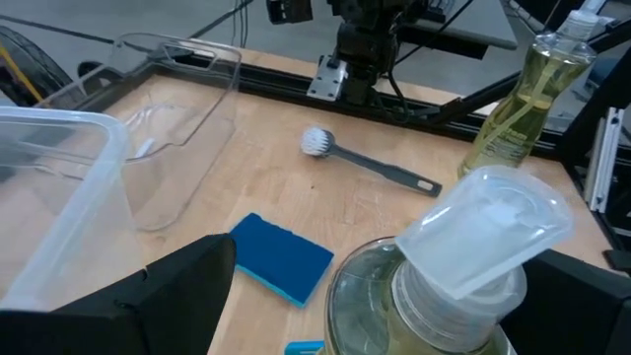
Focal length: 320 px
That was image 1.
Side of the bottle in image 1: right.
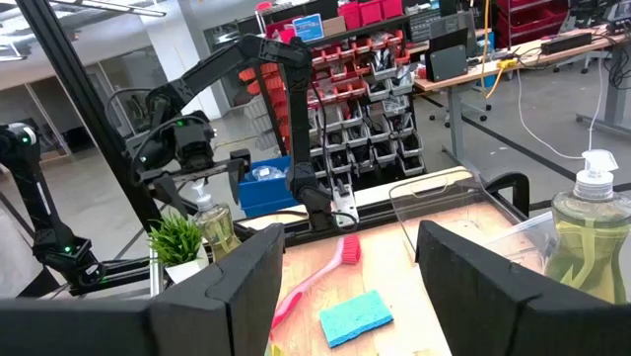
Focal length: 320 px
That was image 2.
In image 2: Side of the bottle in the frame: left.
